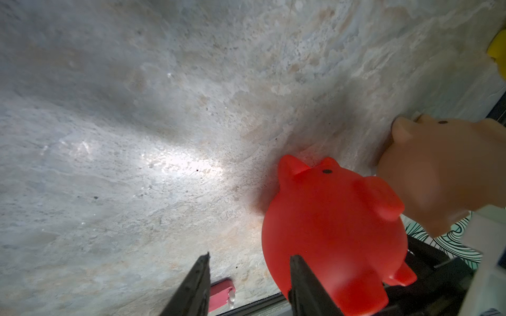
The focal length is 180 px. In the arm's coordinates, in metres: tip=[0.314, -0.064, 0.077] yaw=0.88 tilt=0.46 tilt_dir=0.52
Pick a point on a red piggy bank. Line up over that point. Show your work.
Red piggy bank: at (332, 221)
Where the gripper would land: (214, 181)
Offset right in the picture ~ 0.060 m
Offset up in the picture ~ -0.001 m
Picture right, in the arm's axes = (cos(yaw), sin(yaw)) = (cos(0.88), sin(0.88)) = (0.637, 0.771)
Picture up, in the arm's axes = (-sin(yaw), cos(yaw)) = (-0.771, 0.637)
Move = offset right * picture right + offset up * picture up = 0.060 * (0.637, 0.771) + (-0.001) * (-0.771, 0.637) = (0.039, 0.046) m
Target = tip + move = (0.314, -0.064) + (0.039, 0.046) = (0.353, -0.018) m
Distance to move = sqrt(0.039**2 + 0.046**2) = 0.060 m
Lined up to begin with (within 0.02 m)? 0.060 >= 0.02, so no
